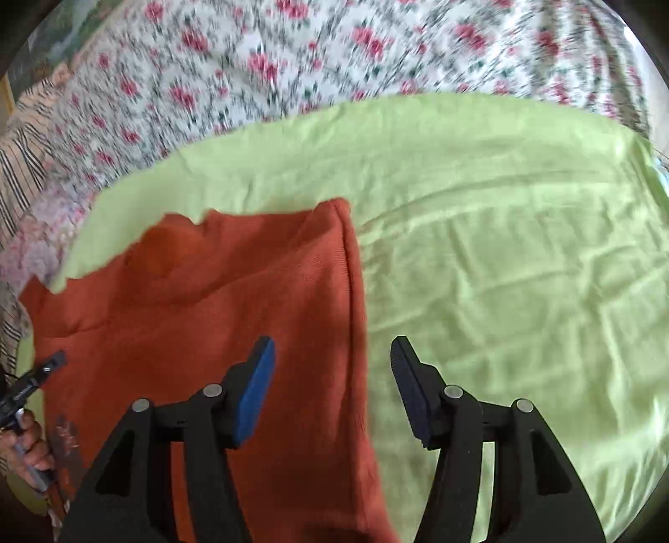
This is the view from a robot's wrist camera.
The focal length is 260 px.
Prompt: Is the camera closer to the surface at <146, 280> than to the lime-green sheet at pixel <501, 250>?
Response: no

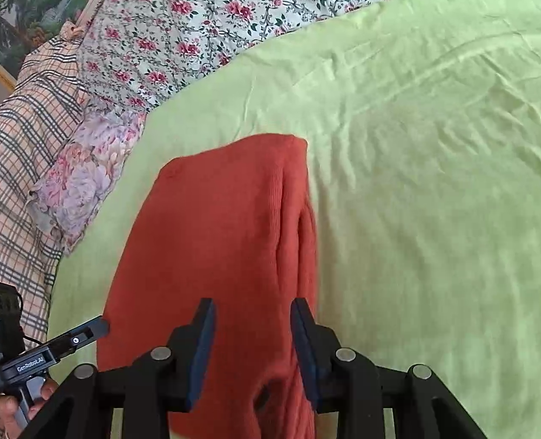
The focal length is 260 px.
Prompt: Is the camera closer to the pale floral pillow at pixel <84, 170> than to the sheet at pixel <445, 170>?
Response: no

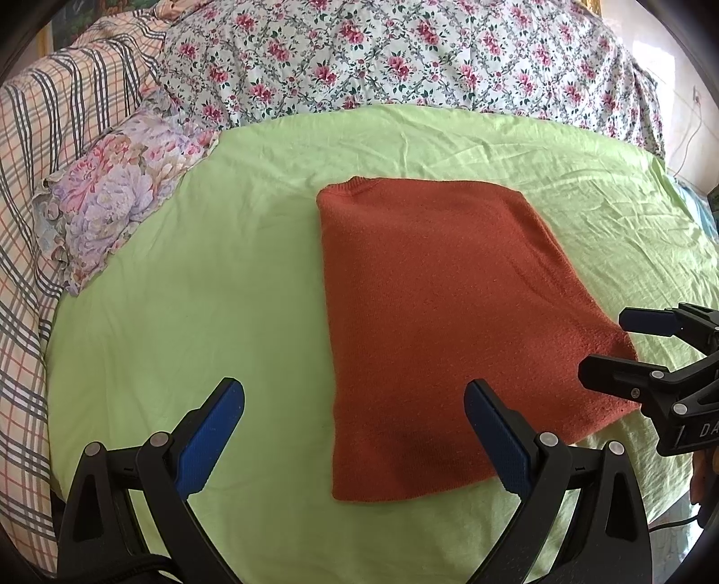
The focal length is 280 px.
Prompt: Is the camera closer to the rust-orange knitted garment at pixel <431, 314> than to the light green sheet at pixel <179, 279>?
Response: yes

